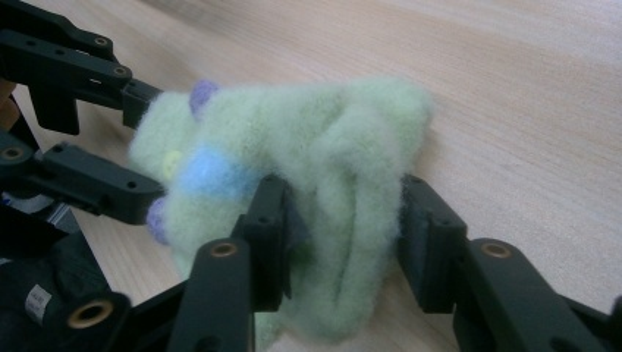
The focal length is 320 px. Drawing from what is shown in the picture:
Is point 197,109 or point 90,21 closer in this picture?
point 197,109

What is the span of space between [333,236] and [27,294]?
0.335m

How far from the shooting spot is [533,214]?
0.101 meters

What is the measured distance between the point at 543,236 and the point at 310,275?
73 mm

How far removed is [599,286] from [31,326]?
1.240 ft

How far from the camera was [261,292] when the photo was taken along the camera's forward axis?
2.82 inches

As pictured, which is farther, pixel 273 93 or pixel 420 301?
pixel 273 93

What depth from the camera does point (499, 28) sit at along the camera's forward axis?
12.7 centimetres

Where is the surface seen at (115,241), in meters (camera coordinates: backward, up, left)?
(-0.165, -0.034, 0.101)

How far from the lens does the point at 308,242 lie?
8.9cm

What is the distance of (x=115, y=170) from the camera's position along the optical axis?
0.115 m

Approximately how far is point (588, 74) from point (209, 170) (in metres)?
0.131

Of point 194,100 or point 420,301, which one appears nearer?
point 420,301

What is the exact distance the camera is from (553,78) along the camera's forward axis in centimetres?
11.3

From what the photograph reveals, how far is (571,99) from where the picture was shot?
108 mm

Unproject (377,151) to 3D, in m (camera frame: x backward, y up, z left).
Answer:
(-0.081, 0.006, -0.017)

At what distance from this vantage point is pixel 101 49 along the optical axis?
5.93 inches

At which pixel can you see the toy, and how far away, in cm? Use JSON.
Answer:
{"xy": [308, 169], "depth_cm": 8.8}
